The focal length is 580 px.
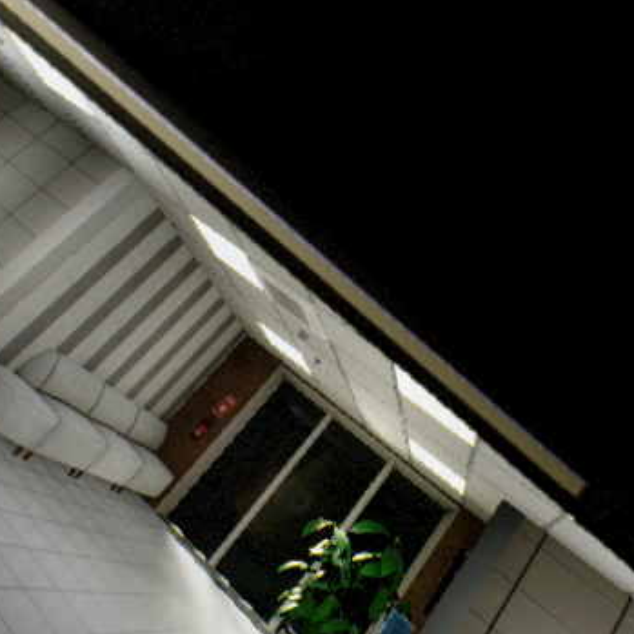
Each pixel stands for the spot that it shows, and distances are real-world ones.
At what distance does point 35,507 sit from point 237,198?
6.91m

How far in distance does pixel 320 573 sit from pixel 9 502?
4773 mm

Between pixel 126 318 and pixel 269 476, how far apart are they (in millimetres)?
3906

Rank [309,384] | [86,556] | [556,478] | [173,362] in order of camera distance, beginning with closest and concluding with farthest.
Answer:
[556,478]
[86,556]
[173,362]
[309,384]

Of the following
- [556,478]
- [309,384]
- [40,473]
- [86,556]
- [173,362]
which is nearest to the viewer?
[556,478]

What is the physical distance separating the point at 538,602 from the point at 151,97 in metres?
7.41

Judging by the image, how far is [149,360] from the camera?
9.75m

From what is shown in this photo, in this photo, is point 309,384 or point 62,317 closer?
point 62,317

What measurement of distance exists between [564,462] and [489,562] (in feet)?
23.3

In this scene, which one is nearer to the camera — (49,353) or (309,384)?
(49,353)

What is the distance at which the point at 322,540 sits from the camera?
9411mm

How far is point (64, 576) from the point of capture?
5668 mm

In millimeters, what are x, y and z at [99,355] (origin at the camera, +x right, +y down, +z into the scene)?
(-3105, 484, 8728)

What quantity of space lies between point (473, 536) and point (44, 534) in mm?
6274

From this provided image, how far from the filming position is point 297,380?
11097 mm

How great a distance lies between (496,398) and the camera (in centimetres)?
51

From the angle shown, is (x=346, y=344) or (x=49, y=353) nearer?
(x=346, y=344)

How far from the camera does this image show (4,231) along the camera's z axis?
23.7 feet

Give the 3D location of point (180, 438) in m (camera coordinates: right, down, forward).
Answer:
(-2.42, 2.12, 11.09)

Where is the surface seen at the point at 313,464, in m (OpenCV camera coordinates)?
(-0.02, 2.50, 10.63)

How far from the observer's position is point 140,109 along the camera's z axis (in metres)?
0.53

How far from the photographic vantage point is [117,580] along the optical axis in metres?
6.58

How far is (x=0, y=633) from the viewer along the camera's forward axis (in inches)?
166
